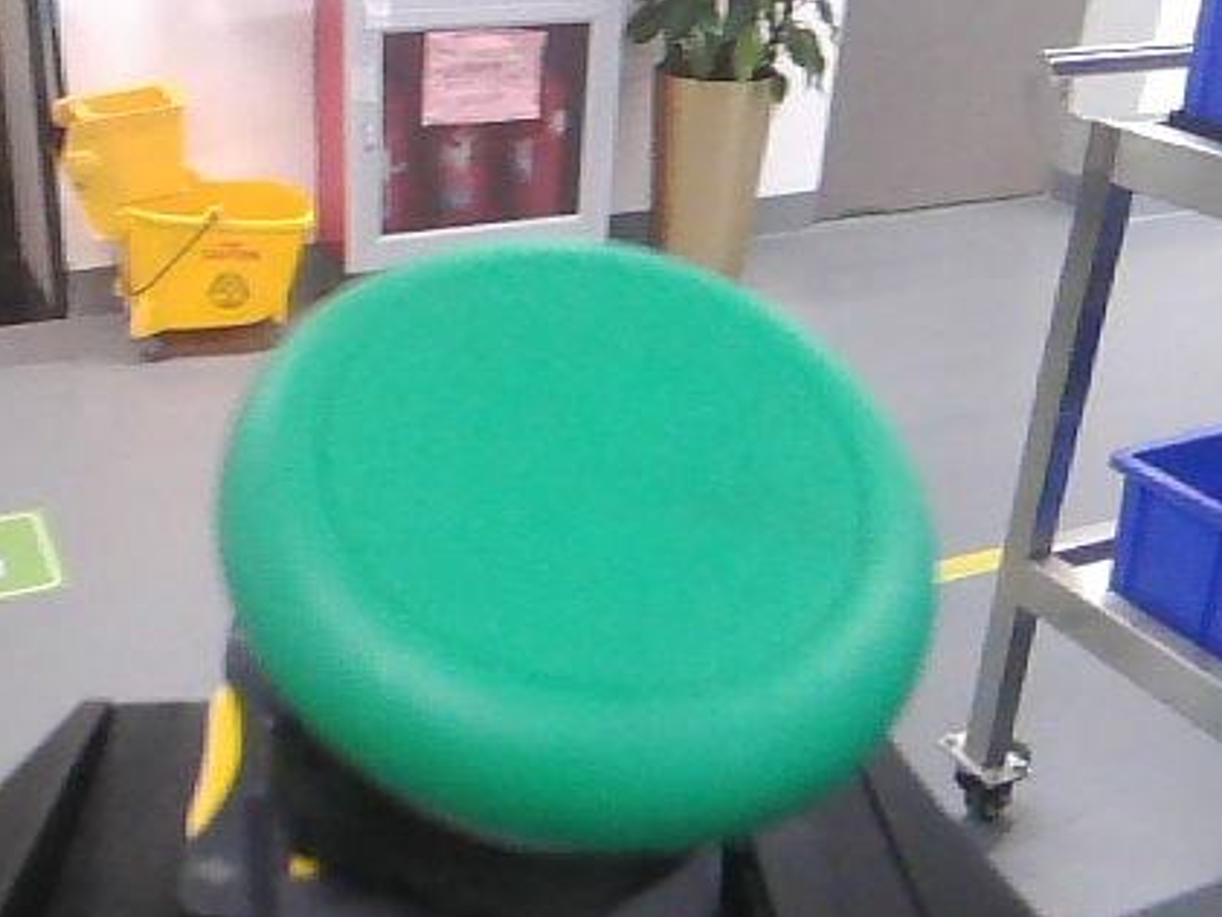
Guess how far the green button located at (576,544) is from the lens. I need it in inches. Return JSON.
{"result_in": 3.3}
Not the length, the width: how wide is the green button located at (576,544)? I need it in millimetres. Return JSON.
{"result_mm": 42}
